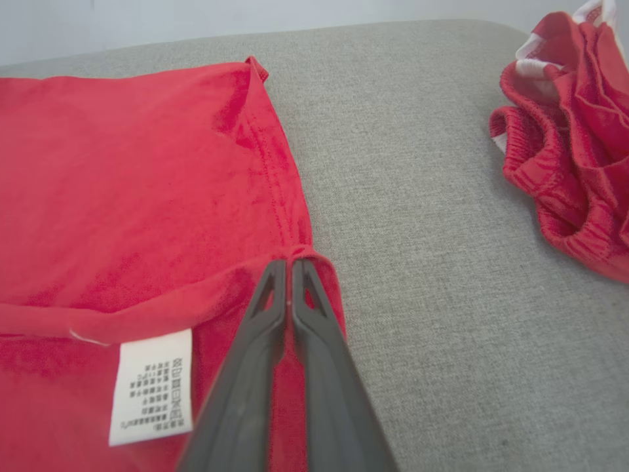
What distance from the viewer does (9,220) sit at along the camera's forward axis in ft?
0.50

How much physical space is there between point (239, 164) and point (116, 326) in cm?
10.0

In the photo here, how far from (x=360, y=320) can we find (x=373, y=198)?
0.07 m

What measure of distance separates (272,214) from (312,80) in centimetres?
13.2

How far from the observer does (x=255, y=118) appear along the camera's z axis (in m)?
0.19

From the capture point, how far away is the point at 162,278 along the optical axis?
13.5cm

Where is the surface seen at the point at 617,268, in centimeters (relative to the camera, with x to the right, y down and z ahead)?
(13.2, 1.4, 14.0)

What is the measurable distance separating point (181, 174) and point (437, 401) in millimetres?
157

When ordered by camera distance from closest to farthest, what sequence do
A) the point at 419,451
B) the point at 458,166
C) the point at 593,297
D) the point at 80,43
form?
1. the point at 419,451
2. the point at 593,297
3. the point at 458,166
4. the point at 80,43

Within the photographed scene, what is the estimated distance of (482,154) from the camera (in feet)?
0.65

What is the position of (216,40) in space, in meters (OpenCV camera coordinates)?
(-0.088, -0.175, 0.294)

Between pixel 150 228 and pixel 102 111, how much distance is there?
0.11 metres

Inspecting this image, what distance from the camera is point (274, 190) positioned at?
0.17 m

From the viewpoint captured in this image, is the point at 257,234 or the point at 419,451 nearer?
the point at 419,451

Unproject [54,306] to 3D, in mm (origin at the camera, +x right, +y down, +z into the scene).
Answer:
(-110, 30, 127)

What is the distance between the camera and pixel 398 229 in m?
0.16

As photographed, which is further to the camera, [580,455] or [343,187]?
[343,187]

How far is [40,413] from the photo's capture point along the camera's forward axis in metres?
0.11

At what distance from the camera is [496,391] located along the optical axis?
12.3 cm

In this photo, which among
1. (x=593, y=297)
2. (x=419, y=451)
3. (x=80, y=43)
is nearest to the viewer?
(x=419, y=451)

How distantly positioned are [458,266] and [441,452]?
7.9cm

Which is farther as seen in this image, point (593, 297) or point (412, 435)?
point (593, 297)

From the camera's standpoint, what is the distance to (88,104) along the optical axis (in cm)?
20.6
